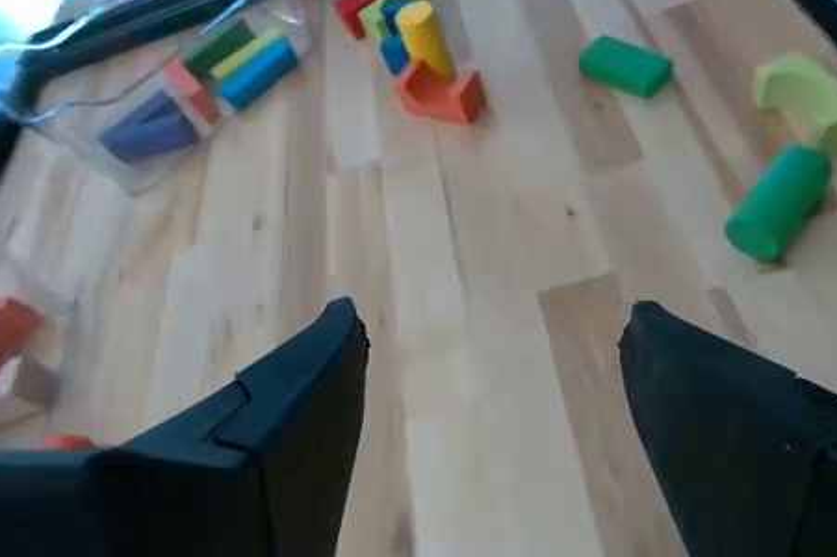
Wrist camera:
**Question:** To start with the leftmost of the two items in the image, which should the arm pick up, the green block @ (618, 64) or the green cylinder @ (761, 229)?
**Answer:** the green block

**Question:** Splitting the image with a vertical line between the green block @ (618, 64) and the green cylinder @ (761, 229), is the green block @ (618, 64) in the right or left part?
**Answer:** left

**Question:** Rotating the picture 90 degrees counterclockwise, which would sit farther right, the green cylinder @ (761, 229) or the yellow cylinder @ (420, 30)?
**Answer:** the green cylinder

